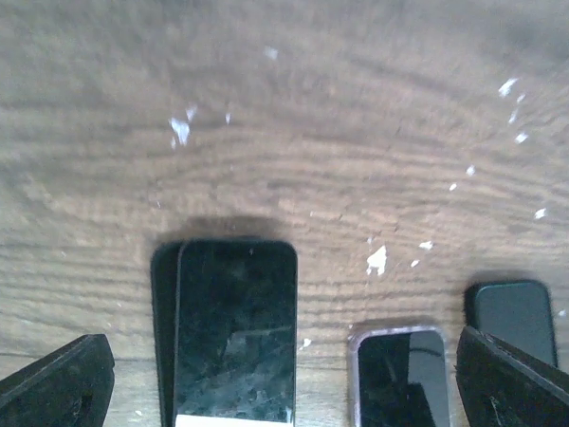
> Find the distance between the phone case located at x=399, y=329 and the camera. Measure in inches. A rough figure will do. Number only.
10
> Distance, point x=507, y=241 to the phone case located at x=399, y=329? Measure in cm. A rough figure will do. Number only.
13
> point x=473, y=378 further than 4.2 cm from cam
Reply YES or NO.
YES.
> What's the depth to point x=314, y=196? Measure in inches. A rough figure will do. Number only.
10
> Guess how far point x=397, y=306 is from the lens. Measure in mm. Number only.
269
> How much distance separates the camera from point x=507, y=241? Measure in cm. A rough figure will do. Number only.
30
